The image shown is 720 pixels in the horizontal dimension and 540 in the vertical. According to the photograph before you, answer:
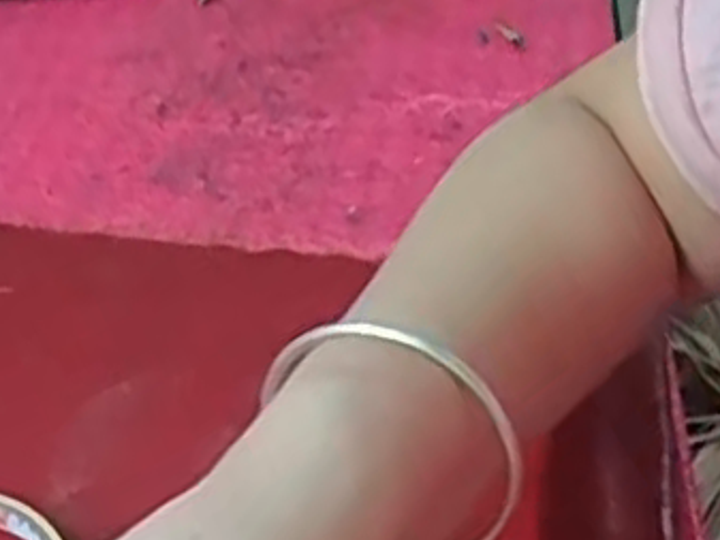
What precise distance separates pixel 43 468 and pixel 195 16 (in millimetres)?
313

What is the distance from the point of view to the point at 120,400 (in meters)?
0.410

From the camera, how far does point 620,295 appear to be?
330mm

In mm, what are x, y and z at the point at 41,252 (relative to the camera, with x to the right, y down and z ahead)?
(-117, -6, 476)

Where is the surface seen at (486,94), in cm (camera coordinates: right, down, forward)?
(5.8, -8.0, 58.3)

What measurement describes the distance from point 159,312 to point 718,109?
216 millimetres

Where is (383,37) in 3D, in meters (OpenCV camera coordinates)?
(0.011, -0.112, 0.616)

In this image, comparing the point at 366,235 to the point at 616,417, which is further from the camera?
the point at 366,235

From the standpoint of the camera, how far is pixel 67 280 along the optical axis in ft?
1.502

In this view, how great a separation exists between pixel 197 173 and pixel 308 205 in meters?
0.054

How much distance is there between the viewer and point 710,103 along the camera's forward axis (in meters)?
0.308

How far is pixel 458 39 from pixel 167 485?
11.98 inches

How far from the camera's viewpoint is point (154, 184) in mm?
536

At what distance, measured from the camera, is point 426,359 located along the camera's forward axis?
24.6cm

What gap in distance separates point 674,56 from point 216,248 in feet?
0.724

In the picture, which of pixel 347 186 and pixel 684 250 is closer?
pixel 684 250

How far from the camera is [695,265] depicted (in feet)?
1.135

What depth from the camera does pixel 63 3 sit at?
2.101ft

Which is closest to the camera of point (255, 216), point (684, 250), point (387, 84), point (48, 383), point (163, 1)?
point (684, 250)

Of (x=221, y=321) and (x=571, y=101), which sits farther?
(x=221, y=321)

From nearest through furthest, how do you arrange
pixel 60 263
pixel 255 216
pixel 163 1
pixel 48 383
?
pixel 48 383 → pixel 60 263 → pixel 255 216 → pixel 163 1

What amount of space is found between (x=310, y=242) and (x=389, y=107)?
104 mm

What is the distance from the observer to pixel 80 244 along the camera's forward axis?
48.3 cm
